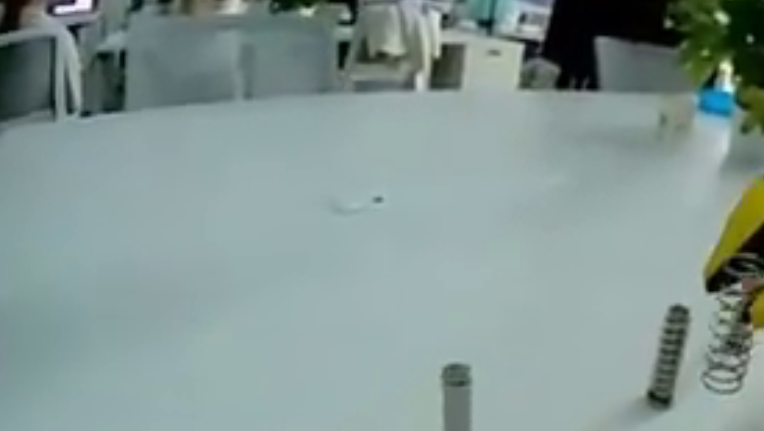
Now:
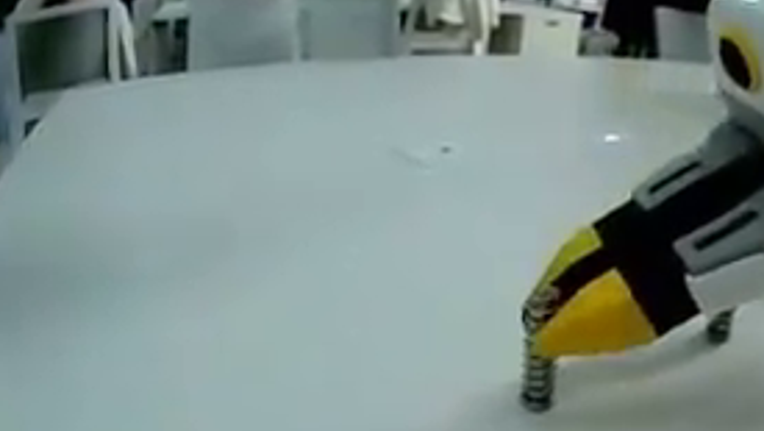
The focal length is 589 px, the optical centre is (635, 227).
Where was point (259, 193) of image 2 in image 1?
[187, 251]
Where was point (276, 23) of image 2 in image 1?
[218, 57]
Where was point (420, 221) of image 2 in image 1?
[349, 281]
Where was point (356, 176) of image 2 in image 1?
[286, 231]
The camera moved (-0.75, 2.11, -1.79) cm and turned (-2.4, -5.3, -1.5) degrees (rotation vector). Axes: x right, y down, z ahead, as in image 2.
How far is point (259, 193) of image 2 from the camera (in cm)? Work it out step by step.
In image 1: (187, 251)
Lens distortion: too large to triangulate
Depth ≈ 40.2 cm
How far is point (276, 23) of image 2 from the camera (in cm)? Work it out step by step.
In image 1: (218, 57)
Lens distortion: too large to triangulate
Depth ≈ 94.9 cm
